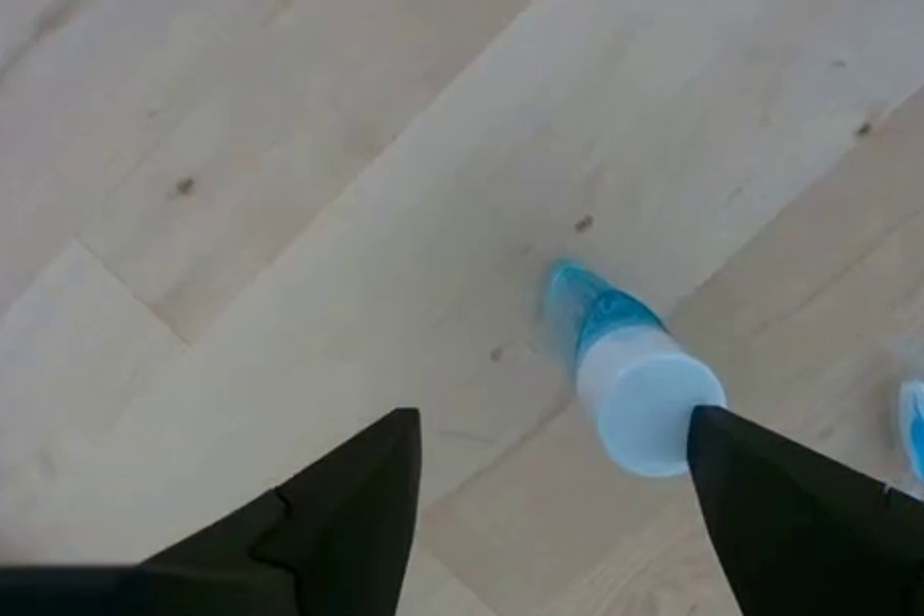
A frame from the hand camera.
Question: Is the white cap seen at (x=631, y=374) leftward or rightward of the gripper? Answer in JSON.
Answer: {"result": "right"}

